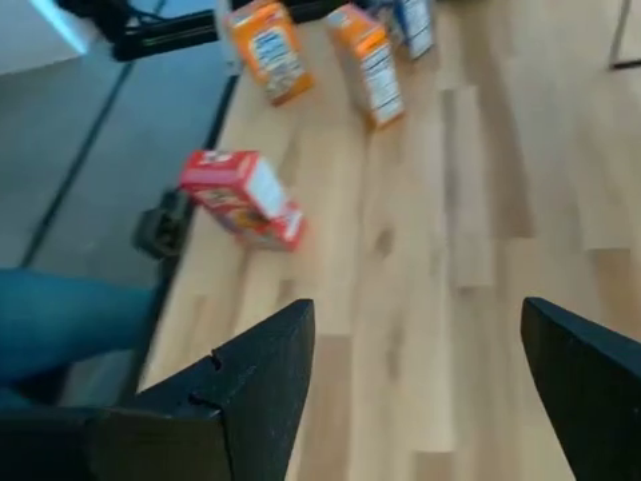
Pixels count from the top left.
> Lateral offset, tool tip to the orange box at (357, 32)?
left: 38 millimeters
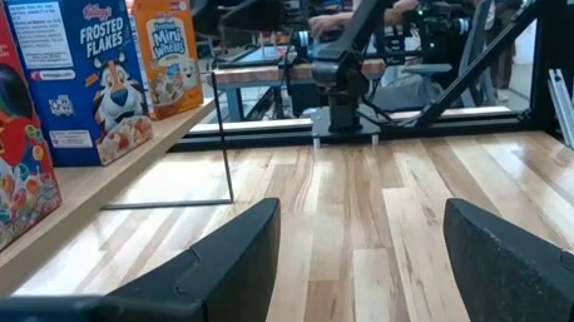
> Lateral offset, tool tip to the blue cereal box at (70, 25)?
left: 183 millimeters
